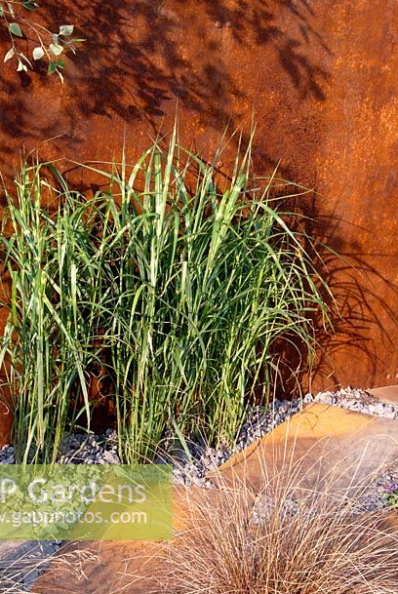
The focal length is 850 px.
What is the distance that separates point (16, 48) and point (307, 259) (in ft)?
4.92

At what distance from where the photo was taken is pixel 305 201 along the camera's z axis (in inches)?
150

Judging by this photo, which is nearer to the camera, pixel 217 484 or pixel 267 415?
pixel 217 484

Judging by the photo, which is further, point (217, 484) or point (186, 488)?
point (217, 484)

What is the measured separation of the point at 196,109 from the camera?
348 centimetres

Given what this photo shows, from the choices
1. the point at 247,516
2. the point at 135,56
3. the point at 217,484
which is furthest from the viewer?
the point at 135,56

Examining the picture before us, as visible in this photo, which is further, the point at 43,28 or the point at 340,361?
the point at 340,361

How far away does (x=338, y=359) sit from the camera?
4.02 m

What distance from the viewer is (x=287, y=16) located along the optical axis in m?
3.61

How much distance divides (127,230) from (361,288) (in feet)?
4.49

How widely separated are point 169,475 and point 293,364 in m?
1.13

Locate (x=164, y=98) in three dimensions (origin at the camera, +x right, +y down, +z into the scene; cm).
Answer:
(-14, -79, 340)

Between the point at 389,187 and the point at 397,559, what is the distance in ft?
6.82

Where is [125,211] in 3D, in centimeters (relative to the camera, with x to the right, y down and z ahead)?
(-26, -30, 304)

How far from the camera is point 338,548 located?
220 centimetres

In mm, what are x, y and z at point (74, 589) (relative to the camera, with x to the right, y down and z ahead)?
(-335, 789, 2285)

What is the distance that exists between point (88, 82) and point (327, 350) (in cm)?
164

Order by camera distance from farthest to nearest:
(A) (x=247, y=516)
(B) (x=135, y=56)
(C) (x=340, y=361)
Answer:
(C) (x=340, y=361) → (B) (x=135, y=56) → (A) (x=247, y=516)

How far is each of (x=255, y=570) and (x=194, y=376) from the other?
1.09 metres

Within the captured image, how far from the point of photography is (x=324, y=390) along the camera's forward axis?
4.02m

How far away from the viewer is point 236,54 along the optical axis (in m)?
3.54

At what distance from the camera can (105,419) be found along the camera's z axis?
3.40m

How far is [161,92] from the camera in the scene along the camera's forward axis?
339 cm
